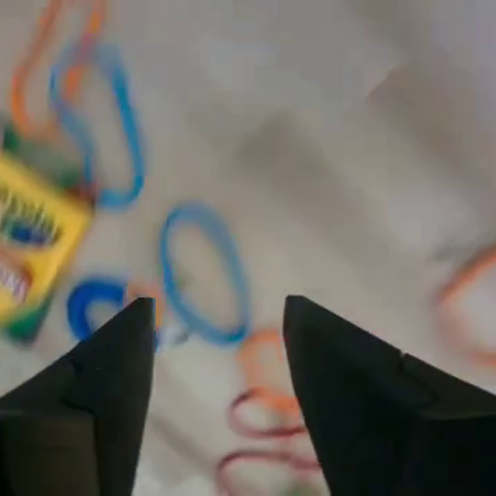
In which direction and by how much should the end effector translate sideways to align with the yellow-and-green crayon box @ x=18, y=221?
9.7 cm left
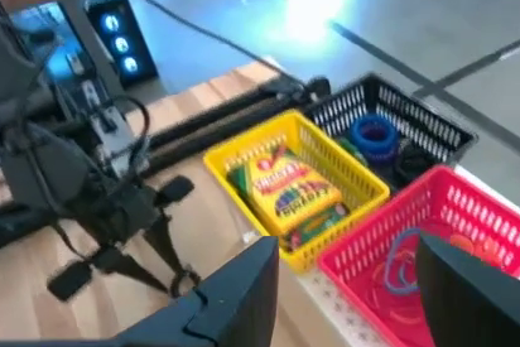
In which direction and by how much should the end effector translate sideways to align with the yellow basket @ x=289, y=129?
4.1 cm left
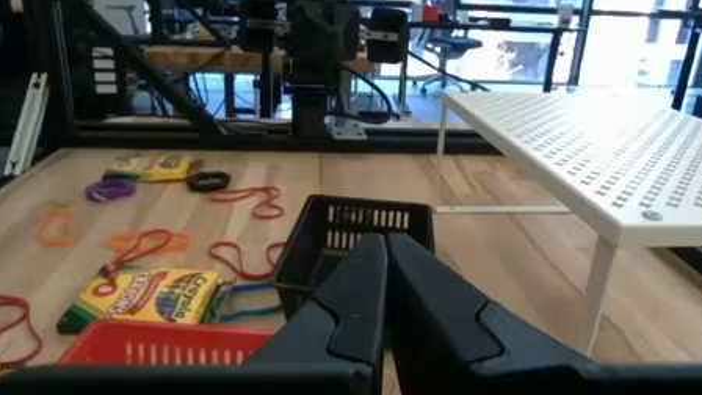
In which direction and by how much should the end effector translate sideways to align with the white perforated stand @ x=674, y=184?
18.2 cm right
